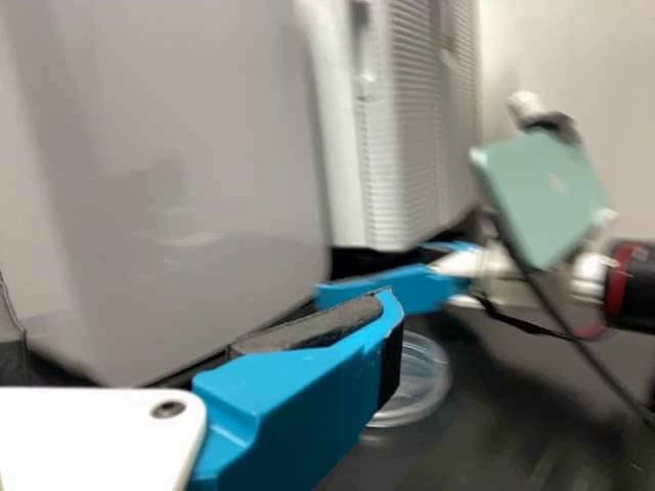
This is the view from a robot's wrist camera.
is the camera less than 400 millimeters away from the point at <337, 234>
nope
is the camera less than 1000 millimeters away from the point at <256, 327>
yep
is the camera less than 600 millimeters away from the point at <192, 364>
yep
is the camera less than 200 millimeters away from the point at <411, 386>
nope
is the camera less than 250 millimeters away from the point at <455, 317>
nope
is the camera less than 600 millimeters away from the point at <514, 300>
yep
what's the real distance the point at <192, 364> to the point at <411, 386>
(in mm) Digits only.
184
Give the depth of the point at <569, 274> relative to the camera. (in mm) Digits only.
306
